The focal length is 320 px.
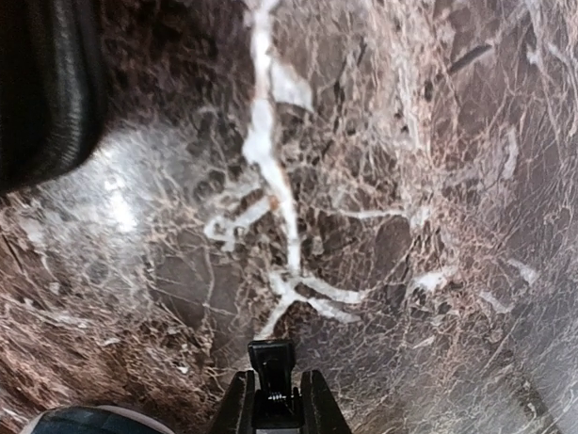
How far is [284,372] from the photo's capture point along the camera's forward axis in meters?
0.087

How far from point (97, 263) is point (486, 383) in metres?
0.183

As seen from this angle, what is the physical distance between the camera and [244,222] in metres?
0.088

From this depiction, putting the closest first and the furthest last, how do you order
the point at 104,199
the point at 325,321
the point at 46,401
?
the point at 104,199
the point at 325,321
the point at 46,401

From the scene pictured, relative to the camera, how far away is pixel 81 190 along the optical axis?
0.270 feet

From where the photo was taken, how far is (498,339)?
4.52 inches

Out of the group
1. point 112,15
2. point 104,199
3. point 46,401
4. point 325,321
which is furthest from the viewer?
point 46,401

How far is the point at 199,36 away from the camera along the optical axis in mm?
67

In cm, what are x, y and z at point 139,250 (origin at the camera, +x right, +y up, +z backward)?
(-4.6, -1.0, -9.1)

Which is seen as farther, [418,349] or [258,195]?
[418,349]

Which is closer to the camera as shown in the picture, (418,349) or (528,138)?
(528,138)

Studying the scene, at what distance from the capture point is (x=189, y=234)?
8.9cm

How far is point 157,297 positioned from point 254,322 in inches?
1.32

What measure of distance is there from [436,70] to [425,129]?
0.016 meters

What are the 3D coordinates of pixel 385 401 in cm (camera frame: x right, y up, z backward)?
(4.5, -8.5, -12.8)

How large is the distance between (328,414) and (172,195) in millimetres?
69

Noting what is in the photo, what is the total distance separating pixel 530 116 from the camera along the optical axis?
0.248ft

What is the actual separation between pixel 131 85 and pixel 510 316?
158 millimetres

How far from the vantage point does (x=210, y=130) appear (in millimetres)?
77

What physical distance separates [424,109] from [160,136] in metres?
0.069

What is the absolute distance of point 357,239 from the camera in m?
0.091

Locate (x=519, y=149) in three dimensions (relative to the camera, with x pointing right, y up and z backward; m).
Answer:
(0.070, 0.021, -0.080)
